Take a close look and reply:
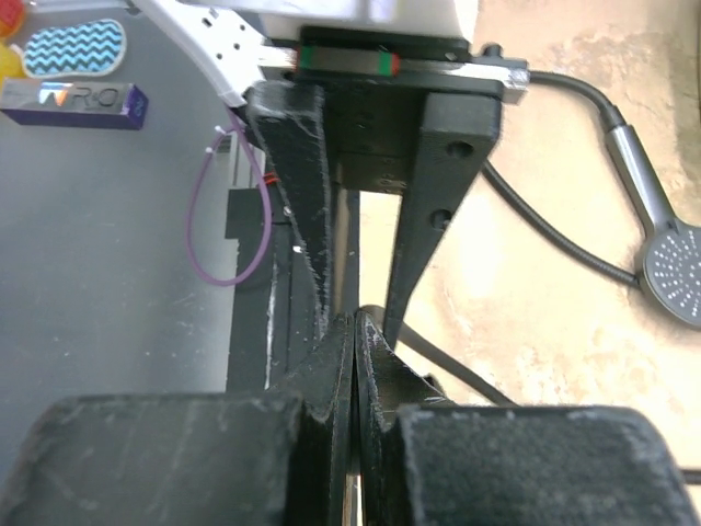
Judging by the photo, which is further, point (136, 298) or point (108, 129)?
point (108, 129)

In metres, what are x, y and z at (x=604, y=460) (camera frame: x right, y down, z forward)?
(0.018, 0.014, 0.031)

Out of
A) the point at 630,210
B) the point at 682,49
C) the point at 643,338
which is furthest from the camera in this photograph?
the point at 682,49

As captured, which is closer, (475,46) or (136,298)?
(136,298)

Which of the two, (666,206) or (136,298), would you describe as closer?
(666,206)

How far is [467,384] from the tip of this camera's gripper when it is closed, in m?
0.36

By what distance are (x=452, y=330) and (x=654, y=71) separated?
1.365ft

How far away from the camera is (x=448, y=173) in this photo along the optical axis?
5.30 inches

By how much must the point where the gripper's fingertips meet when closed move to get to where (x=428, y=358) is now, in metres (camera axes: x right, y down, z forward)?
(0.079, 0.081, 0.329)

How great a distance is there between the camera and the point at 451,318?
48.7cm

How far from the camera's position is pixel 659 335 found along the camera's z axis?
45.8 cm

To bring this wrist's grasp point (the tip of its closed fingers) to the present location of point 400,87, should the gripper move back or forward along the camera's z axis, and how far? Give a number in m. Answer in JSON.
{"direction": "back", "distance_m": 0.030}

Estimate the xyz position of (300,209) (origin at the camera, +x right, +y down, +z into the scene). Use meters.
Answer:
(-0.021, -0.022, 0.157)

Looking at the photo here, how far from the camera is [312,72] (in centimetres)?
12.1

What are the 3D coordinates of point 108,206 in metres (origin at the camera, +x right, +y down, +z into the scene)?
(-0.328, -0.083, 0.561)

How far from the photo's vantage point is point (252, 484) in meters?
0.03

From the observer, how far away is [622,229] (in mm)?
490

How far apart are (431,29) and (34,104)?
0.65 metres

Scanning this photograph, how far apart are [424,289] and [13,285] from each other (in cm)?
52.2

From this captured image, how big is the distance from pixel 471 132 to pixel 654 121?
53.8 cm

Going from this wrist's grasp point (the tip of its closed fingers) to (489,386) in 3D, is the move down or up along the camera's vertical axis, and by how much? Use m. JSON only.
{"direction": "down", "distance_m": 0.108}

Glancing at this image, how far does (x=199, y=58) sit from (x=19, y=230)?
1.273ft

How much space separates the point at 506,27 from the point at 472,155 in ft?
1.83

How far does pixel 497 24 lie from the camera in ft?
1.89

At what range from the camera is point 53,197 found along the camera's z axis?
1.880 ft

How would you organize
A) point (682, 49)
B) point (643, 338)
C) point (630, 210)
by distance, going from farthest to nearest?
1. point (682, 49)
2. point (630, 210)
3. point (643, 338)

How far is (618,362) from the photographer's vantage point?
17.97 inches
